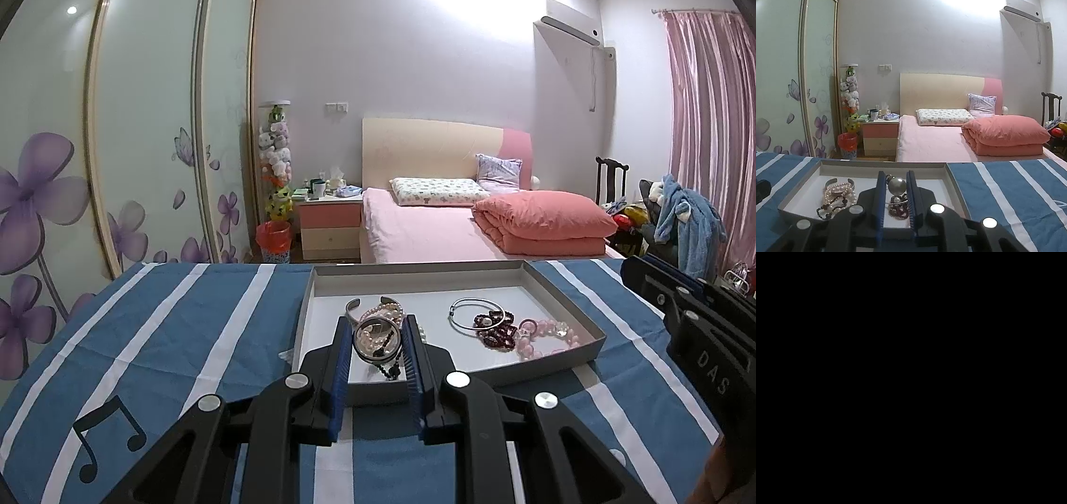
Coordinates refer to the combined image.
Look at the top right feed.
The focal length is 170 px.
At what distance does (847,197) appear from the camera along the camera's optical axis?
0.31 meters

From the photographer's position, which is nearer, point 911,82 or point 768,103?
point 768,103

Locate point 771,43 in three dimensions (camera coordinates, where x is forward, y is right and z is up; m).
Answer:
(0.859, -1.020, 0.641)

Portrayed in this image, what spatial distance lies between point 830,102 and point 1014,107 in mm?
2670

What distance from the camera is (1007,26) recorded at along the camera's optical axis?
206.8cm

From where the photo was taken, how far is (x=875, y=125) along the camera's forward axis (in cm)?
203.1

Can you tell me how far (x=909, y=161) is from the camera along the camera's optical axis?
3.716 ft

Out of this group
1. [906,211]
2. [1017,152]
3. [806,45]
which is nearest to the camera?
[906,211]

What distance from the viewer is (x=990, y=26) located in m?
2.07

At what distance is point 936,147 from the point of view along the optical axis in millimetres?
1354

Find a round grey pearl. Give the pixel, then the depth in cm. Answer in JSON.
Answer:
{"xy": [897, 186], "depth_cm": 11.5}

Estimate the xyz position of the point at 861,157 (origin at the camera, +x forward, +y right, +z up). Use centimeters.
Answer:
(208.9, -62.9, -39.7)

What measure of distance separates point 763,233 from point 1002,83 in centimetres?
279.4

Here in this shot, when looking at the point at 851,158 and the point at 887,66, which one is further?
the point at 887,66

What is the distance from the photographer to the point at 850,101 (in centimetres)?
206.6

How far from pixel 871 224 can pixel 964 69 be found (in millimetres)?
2438

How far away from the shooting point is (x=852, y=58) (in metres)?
2.13

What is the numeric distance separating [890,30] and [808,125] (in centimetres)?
159.0
